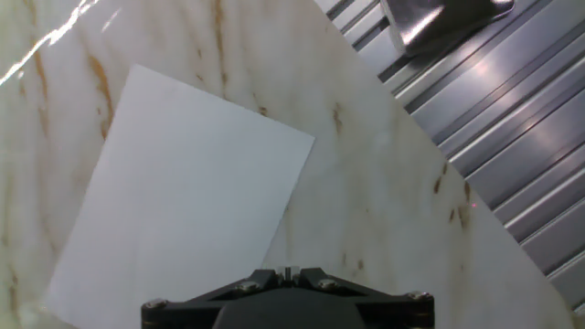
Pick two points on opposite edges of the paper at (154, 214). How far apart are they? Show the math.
True span ≈ 20.5 cm
Edges: (88, 188), (262, 258)
Span in the image = √((262 - 88)² + (258 - 188)²) = 188 px
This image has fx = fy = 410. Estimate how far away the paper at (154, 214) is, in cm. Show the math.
Distance = focal length · true span / span in the image = 410 · 20.5 / 188 = 44.7 cm
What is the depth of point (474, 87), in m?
0.39
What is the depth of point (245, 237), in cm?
42.4
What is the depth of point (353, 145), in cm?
40.3
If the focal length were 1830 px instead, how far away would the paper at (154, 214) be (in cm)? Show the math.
Distance = focal length · true span / span in the image = 1830 · 20.5 / 188 = 199.5 cm
